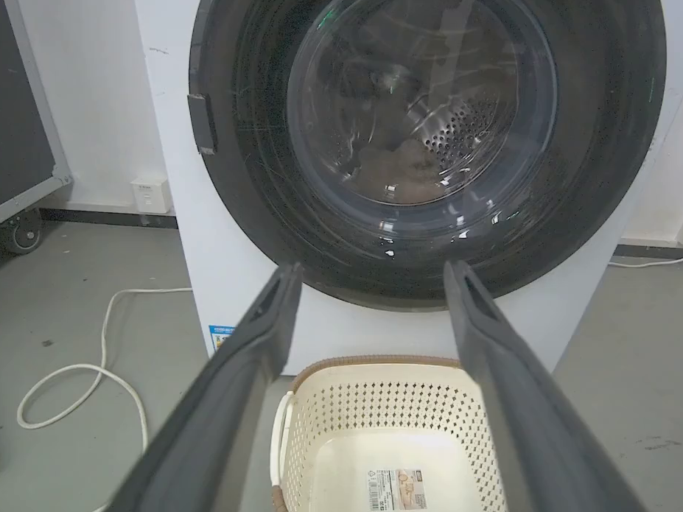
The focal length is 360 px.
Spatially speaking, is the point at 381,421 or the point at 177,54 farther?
the point at 381,421

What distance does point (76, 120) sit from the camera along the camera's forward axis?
1.026 meters

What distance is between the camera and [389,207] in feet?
1.658

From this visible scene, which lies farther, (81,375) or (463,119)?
(81,375)

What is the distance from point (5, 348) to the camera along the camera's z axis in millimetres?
758

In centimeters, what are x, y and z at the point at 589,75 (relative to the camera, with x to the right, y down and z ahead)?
(25.4, -18.6, 33.5)

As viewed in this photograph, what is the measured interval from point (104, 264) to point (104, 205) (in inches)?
10.04

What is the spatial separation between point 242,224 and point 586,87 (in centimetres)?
41.9

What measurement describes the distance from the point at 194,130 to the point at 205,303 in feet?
0.918

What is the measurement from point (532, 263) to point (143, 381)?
68.9 cm

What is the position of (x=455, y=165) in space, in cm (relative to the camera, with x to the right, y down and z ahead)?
(15.3, -12.1, 46.8)

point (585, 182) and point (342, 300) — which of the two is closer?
point (585, 182)

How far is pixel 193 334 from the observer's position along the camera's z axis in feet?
2.565

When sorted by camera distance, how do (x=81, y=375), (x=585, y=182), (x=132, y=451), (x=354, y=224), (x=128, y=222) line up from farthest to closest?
(x=128, y=222)
(x=81, y=375)
(x=132, y=451)
(x=354, y=224)
(x=585, y=182)

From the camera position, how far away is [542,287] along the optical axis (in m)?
0.508

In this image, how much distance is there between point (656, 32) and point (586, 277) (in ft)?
1.055

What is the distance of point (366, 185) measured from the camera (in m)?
0.492

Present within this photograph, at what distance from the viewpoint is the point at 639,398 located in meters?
0.638

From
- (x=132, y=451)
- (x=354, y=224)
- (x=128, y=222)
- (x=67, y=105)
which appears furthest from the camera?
(x=128, y=222)

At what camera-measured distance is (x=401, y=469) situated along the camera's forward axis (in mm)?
540

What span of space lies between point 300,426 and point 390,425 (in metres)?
0.159

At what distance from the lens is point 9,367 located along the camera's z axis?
71.8 cm

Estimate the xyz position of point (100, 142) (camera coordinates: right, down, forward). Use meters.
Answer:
(-0.677, -0.320, 1.056)
